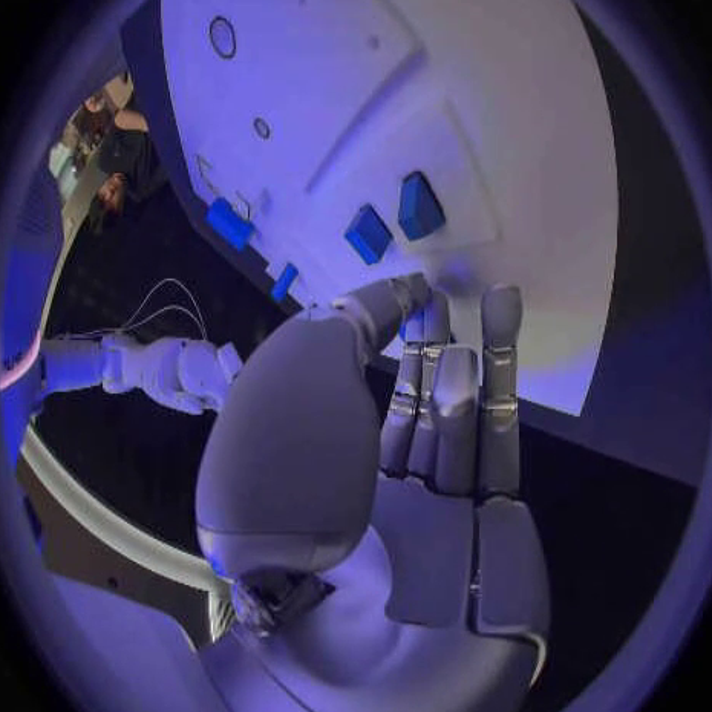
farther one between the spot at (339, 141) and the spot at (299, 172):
spot at (299, 172)
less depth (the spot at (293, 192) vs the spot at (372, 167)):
spot at (372, 167)
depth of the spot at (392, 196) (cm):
8.9
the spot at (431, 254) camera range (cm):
10.7
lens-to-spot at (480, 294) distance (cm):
10.6
